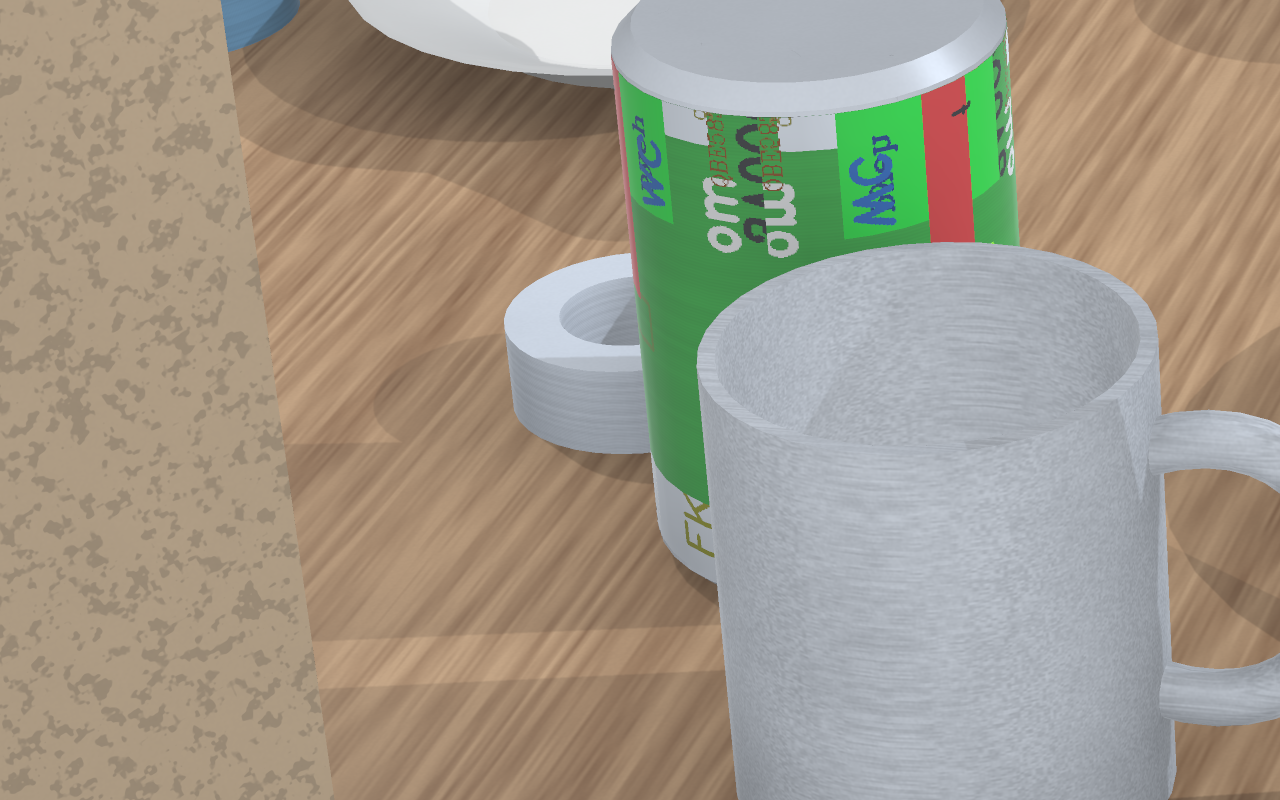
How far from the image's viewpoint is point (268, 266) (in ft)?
3.40

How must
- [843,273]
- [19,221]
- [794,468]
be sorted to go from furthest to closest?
[843,273] > [794,468] > [19,221]

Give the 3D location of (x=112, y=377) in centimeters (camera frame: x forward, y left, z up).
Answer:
(72.7, 8.3, 0.4)

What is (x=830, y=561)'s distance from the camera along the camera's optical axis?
76.5 centimetres

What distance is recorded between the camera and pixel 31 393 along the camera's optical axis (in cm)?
72.2

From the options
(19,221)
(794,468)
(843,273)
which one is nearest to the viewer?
(19,221)

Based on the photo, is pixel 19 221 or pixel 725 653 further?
pixel 725 653

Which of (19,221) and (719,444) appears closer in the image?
(19,221)

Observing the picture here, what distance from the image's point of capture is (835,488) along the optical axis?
75.8cm

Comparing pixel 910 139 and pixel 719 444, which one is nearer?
pixel 719 444

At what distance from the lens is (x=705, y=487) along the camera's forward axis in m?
0.88

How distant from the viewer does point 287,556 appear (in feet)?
2.48

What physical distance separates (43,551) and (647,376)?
0.18 metres

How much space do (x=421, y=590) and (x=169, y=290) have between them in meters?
0.19

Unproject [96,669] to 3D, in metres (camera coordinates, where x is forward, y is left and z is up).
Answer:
(0.747, 0.088, -0.044)

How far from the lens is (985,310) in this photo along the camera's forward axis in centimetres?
82.0

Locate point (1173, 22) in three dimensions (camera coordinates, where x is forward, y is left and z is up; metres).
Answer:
(1.112, -0.129, 0.091)

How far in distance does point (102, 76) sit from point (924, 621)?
0.17 m

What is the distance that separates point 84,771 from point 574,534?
18.3cm

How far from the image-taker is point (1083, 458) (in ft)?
2.49

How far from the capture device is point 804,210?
0.84 metres

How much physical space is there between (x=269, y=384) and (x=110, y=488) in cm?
3.0

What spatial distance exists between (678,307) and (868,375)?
0.160 ft
